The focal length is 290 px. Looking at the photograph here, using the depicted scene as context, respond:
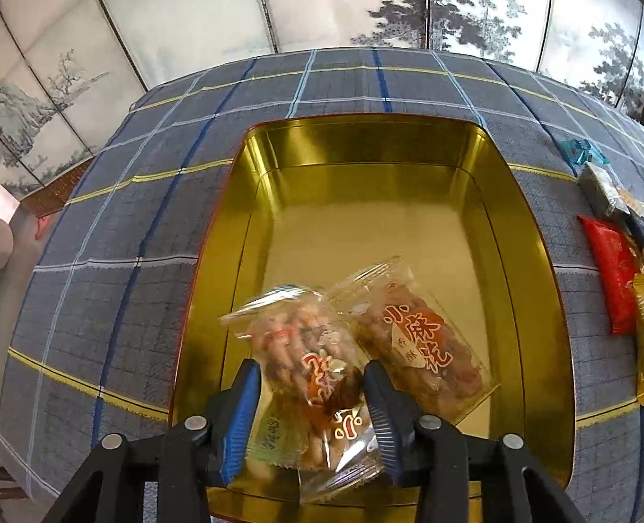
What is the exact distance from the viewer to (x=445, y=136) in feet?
0.626

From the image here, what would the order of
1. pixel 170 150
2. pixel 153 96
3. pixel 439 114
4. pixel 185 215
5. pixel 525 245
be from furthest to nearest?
pixel 153 96 → pixel 170 150 → pixel 439 114 → pixel 185 215 → pixel 525 245

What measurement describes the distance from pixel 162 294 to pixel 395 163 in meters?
0.205

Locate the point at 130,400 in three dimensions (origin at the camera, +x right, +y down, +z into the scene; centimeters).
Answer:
(-12.7, 8.9, 14.6)

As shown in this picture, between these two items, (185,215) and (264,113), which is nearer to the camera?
(185,215)

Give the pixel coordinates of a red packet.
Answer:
(611, 274)

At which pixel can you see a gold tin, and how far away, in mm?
(374,184), 215 mm

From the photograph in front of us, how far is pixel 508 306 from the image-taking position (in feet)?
0.505

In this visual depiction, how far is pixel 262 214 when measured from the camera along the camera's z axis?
0.210 m

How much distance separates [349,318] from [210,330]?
0.234ft

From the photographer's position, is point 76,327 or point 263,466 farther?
point 76,327

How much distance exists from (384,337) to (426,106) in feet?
0.886

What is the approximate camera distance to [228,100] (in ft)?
1.112

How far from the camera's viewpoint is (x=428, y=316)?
0.137 metres

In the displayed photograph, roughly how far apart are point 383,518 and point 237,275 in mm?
165

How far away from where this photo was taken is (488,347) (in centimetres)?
14.3

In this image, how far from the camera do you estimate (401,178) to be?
216mm

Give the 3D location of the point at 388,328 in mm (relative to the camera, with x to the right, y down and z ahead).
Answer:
(32, 32, 136)

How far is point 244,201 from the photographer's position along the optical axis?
0.191m
